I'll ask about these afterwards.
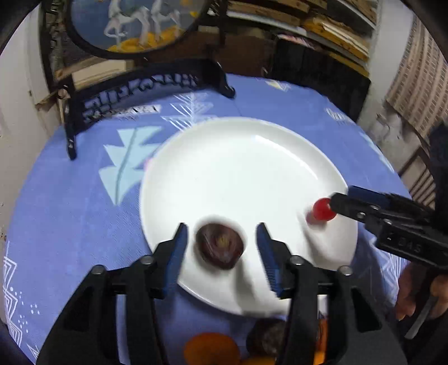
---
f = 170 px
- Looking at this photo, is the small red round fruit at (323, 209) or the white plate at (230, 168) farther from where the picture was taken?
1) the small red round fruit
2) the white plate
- 2
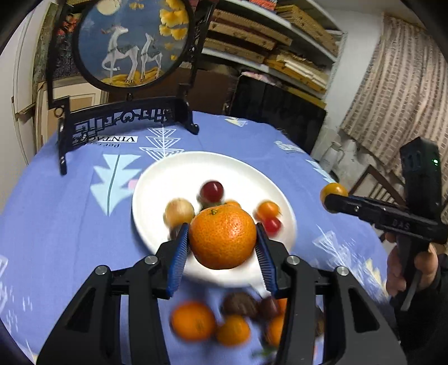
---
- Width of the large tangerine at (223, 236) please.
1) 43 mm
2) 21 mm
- 1
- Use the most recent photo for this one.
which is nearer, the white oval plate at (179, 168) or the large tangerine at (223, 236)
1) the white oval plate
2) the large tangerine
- 2
